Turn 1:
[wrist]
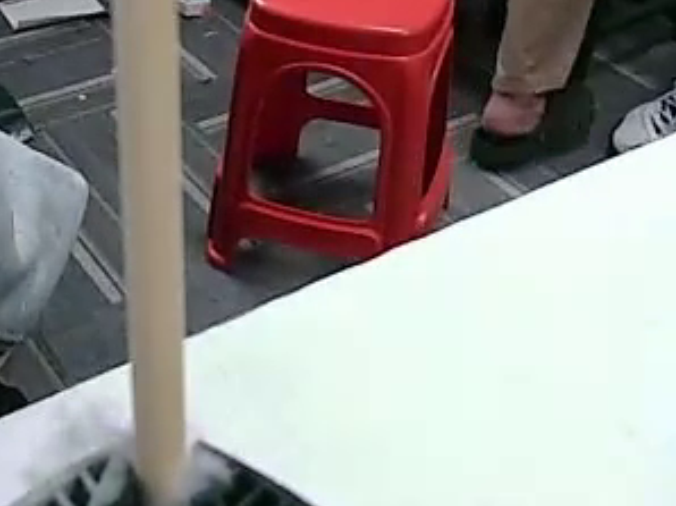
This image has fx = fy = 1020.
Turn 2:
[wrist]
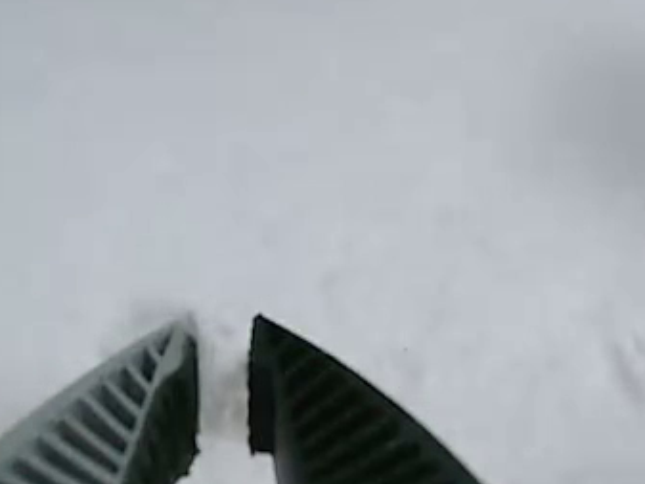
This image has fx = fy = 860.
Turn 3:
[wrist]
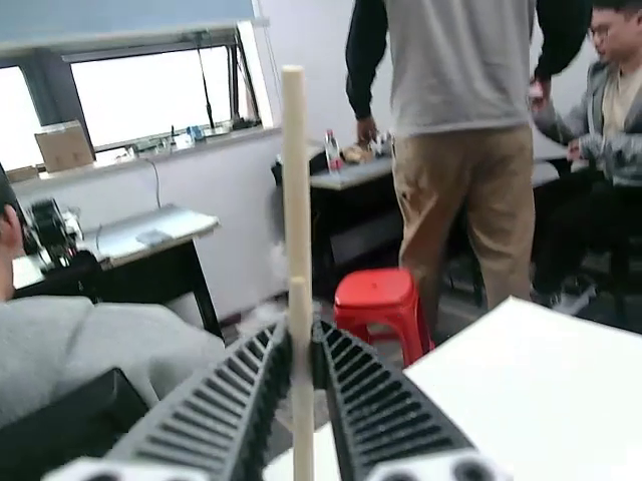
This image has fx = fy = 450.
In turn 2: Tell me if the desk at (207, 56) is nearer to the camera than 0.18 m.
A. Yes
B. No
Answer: B
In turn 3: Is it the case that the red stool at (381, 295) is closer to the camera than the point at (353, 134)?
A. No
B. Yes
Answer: B
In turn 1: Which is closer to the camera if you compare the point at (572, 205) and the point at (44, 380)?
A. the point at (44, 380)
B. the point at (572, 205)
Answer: B
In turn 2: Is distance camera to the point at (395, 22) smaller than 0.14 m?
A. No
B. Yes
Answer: A
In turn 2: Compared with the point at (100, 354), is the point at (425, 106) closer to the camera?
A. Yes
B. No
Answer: B
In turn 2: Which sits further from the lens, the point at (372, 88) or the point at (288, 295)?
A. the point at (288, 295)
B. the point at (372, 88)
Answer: B
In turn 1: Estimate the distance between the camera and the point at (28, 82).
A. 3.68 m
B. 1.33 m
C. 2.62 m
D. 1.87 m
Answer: D
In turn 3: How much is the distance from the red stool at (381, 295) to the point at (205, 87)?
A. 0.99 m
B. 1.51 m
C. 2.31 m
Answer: B
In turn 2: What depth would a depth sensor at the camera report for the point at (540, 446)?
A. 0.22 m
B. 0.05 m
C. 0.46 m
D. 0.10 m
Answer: A
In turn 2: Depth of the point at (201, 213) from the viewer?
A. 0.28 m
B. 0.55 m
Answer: A
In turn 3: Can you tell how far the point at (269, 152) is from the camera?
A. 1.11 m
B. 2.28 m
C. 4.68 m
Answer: B
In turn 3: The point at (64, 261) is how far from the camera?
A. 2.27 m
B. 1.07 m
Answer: B
